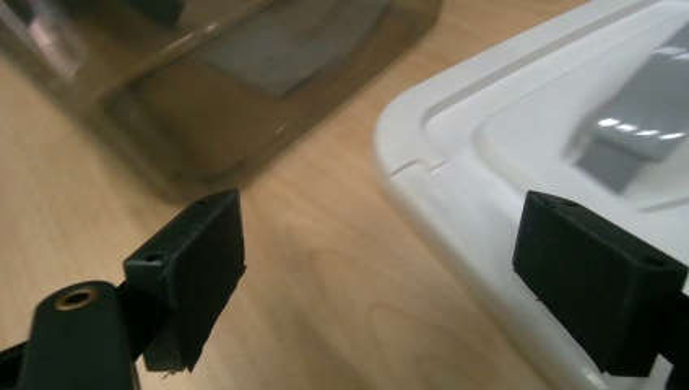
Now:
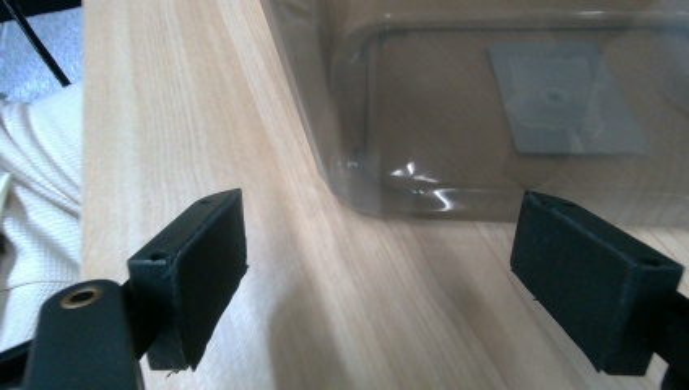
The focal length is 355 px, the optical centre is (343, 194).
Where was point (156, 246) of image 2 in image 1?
on the gripper
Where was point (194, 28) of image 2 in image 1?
out of view
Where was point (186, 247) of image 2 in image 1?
on the gripper
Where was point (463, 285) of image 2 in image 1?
[175, 123]
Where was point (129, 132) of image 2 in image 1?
out of view
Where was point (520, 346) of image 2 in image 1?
[204, 139]
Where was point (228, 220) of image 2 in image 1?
on the gripper
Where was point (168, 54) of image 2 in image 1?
out of view
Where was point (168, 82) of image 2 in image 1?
out of view
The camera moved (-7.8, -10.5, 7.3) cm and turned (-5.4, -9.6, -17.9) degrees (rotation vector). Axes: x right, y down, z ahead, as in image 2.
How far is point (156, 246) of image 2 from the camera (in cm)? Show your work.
In image 1: it moves with the camera, so can't triangulate
Depth ≈ 6.5 cm
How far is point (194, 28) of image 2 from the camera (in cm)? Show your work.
In image 1: out of view, so can't triangulate
Depth ≈ 20.4 cm
